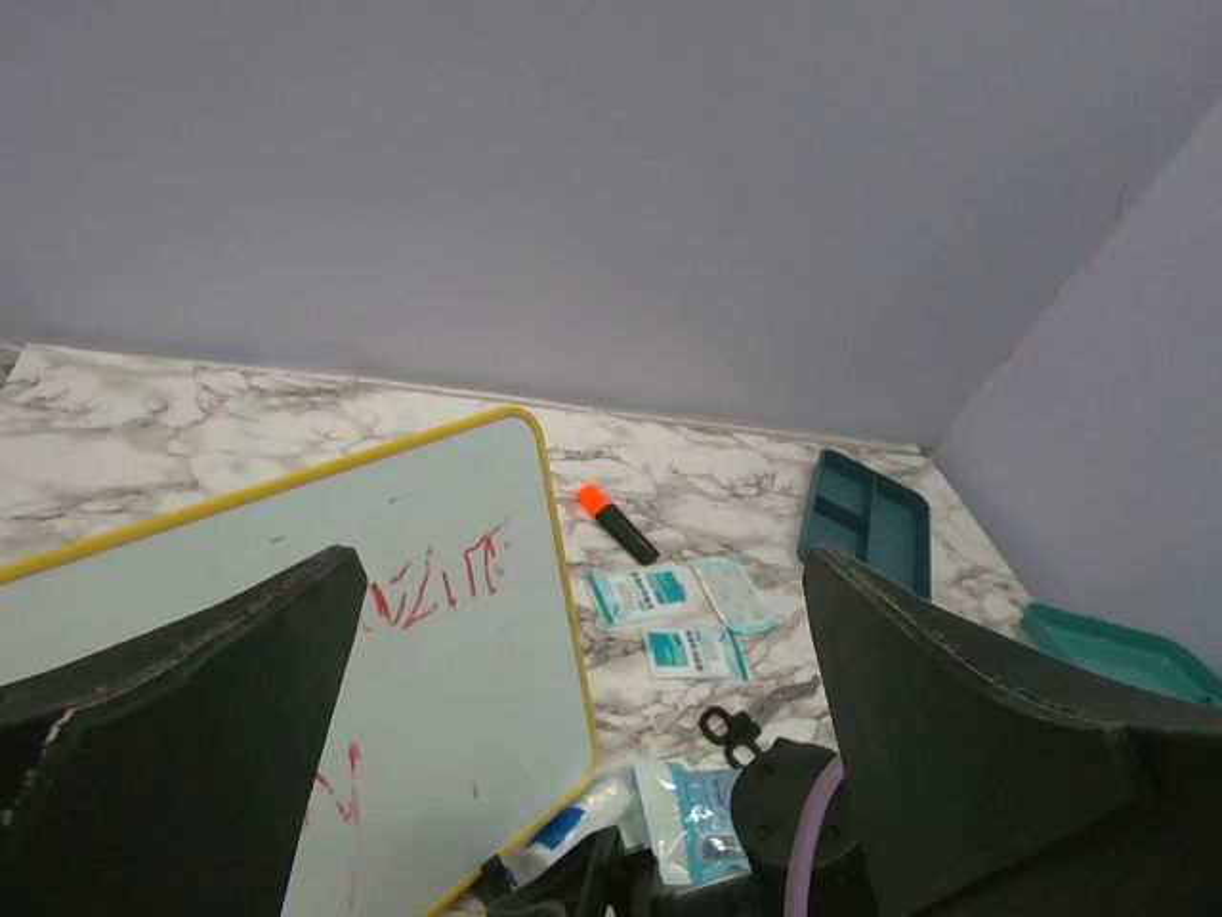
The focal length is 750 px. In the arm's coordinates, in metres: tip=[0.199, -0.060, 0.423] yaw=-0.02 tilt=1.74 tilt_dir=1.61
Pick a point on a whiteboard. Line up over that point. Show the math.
Whiteboard: pixel (461, 740)
Where the gripper would land: below the picture
Offset right in the picture ≈ 0.020 m
Offset up in the picture ≈ 0.135 m
Picture right, in the arm's axes = (cos(yaw), sin(yaw)) = (cos(-0.02), sin(-0.02)) = (1.000, -0.020)
Picture up, in the arm's axes = (-sin(yaw), cos(yaw)) = (0.020, 1.000)
Move = offset right × picture right + offset up × picture up = 0.020 × (1.000, -0.020) + 0.135 × (0.020, 1.000) = (0.023, 0.135) m
New position = tip + move = (0.199, -0.060) + (0.023, 0.135) = (0.222, 0.075) m
Distance to move = √(0.023² + 0.135²) = 0.137 m
Lined up already (within 0.02 m)? 0.137 ≥ 0.02, so no
